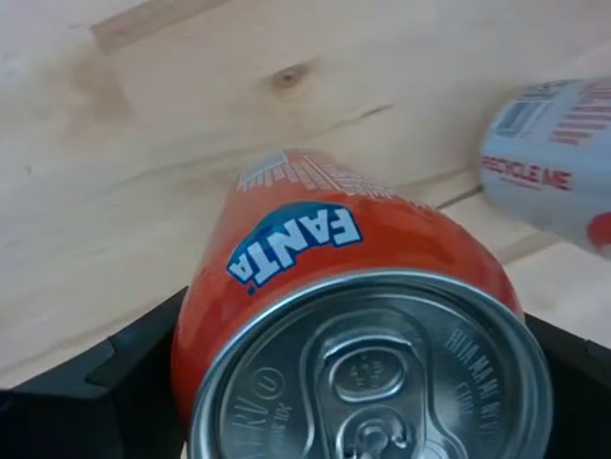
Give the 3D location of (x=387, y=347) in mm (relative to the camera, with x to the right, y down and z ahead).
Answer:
(12, 17, 61)

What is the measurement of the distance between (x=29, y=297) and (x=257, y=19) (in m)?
0.165

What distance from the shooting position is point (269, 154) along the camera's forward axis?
18.7 cm

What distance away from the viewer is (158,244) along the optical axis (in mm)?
193

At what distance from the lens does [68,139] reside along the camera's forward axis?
175 millimetres

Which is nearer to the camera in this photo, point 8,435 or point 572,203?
point 8,435

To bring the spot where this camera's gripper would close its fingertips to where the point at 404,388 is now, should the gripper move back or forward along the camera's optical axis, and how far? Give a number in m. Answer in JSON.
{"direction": "back", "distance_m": 0.045}

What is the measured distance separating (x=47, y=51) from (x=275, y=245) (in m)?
0.162

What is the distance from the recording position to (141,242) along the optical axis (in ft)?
0.629

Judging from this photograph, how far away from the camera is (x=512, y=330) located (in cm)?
6.5

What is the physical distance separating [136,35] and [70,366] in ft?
0.490

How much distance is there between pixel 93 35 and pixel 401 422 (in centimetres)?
18.0

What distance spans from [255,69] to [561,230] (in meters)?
0.138

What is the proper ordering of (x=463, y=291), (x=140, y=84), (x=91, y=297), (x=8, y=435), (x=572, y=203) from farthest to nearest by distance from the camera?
1. (x=91, y=297)
2. (x=140, y=84)
3. (x=572, y=203)
4. (x=463, y=291)
5. (x=8, y=435)

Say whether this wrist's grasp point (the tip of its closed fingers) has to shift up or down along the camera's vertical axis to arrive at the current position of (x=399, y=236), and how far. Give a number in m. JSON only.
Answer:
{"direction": "up", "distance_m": 0.019}

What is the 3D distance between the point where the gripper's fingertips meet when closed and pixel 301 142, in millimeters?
100

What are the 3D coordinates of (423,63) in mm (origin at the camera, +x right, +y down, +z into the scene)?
(53, -74, 186)

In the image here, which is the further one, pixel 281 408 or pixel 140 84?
pixel 140 84

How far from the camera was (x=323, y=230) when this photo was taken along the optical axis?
6.3cm

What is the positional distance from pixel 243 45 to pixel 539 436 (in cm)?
16.7

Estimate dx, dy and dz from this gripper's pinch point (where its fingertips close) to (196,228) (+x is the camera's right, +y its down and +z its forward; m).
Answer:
(-0.059, -0.021, 0.084)

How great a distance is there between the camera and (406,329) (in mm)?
61

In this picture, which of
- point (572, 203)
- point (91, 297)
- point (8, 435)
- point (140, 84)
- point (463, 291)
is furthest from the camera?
point (91, 297)

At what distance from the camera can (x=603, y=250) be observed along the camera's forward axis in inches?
5.46

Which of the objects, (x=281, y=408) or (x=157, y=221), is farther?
(x=157, y=221)

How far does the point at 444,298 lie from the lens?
2.44 inches

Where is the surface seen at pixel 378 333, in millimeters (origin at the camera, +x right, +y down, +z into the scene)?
(11, 15, 60)
